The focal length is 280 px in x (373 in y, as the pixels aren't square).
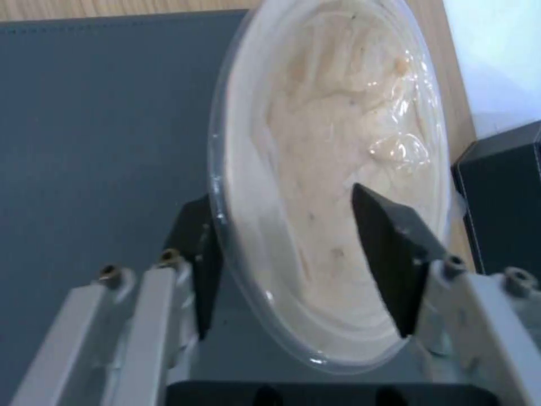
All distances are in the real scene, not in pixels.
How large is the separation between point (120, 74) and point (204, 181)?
61 millimetres

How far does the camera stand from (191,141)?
0.164m

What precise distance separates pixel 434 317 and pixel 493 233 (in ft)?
1.210

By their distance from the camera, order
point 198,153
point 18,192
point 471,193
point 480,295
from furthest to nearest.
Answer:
point 471,193
point 198,153
point 18,192
point 480,295

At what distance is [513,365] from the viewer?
0.058m

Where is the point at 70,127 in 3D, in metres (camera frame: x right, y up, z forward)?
(-0.095, 0.028, 0.130)

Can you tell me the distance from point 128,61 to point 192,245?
0.099 metres

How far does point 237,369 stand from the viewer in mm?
163

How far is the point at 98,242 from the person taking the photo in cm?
13.2

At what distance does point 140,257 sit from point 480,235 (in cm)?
42.4

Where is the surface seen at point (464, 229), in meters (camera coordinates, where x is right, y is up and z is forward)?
(0.279, -0.026, 0.386)

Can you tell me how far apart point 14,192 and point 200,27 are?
118 mm

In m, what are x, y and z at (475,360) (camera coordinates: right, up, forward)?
(0.053, -0.030, 0.069)

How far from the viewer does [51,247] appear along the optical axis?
121 millimetres

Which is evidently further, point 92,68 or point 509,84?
point 509,84

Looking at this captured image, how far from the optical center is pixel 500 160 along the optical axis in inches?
13.61

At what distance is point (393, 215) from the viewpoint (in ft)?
0.340

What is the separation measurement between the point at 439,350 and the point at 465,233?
378 mm

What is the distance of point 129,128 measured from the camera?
0.475 feet

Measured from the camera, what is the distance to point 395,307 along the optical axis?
0.326 ft

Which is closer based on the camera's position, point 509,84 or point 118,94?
point 118,94

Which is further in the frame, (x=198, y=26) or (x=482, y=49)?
(x=482, y=49)

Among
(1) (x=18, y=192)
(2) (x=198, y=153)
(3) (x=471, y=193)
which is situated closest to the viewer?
(1) (x=18, y=192)
